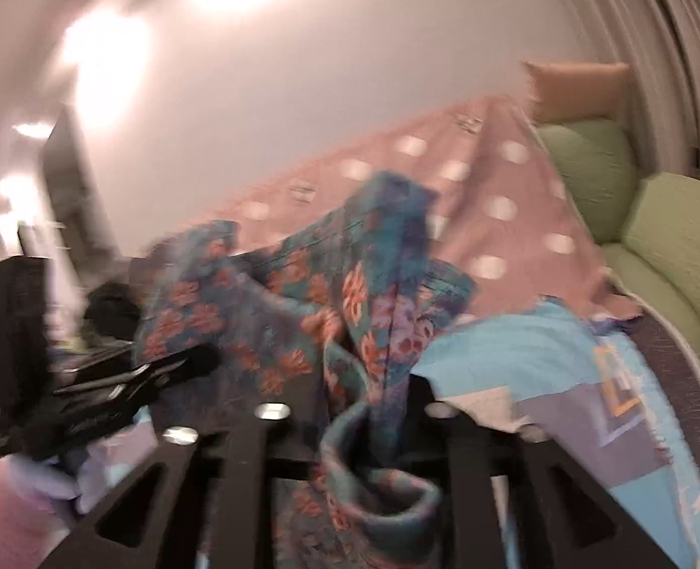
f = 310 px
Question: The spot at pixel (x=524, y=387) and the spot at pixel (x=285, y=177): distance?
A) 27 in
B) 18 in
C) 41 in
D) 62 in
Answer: C

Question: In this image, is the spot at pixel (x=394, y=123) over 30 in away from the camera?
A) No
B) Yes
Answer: B

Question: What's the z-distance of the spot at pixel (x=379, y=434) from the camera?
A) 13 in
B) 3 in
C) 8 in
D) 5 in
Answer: B

